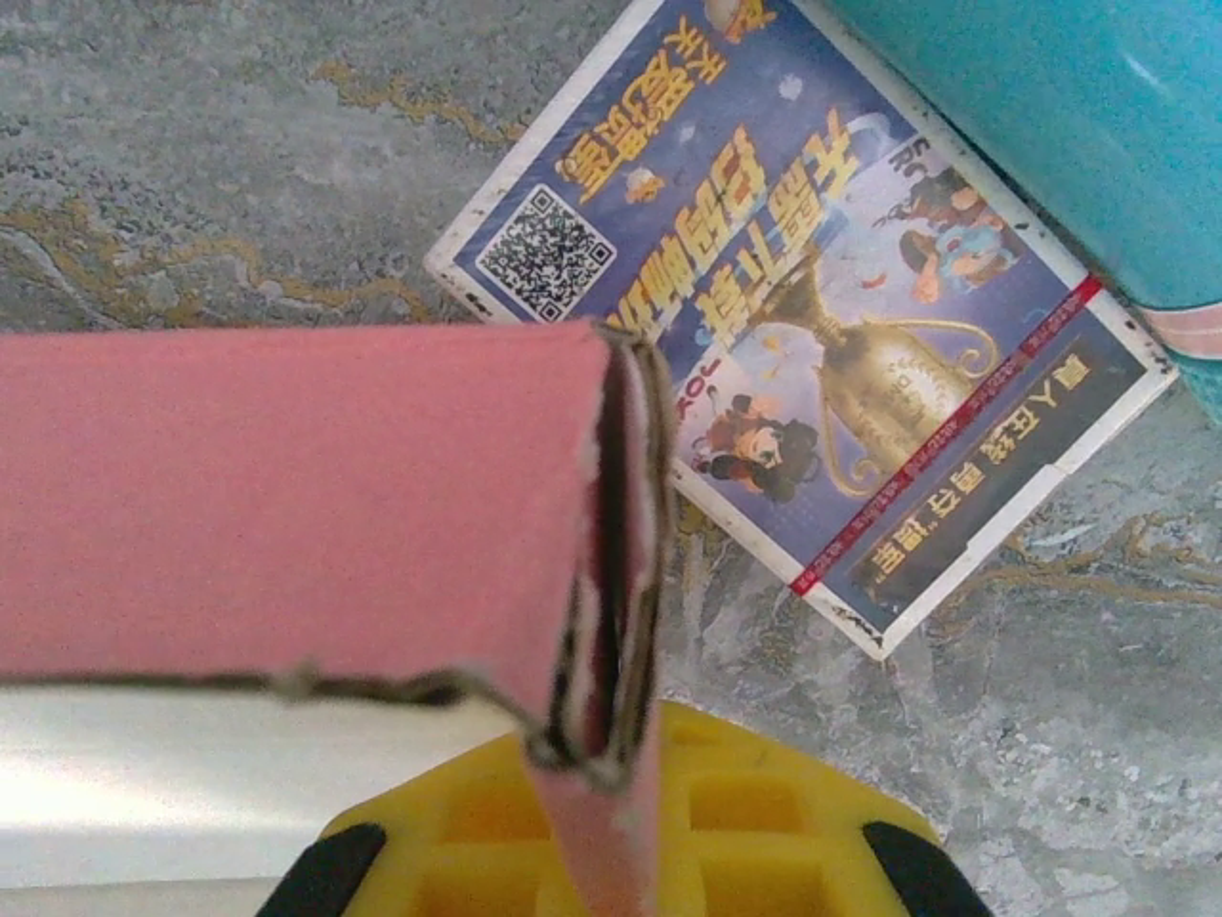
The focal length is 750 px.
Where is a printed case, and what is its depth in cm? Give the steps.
Location: (898, 358)
Edges: (566, 88), (1040, 500)
Apparent size = sqrt((1040 - 566)**2 + (500 - 88)**2) = 628 px
Physical size ~ 8.7 cm
Distance from the camera = focal length * physical size / apparent size = 750 * 8.7 / 628 = 10.4 cm
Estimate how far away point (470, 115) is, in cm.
11.2
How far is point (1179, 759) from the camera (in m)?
0.138
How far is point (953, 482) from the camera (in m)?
0.106
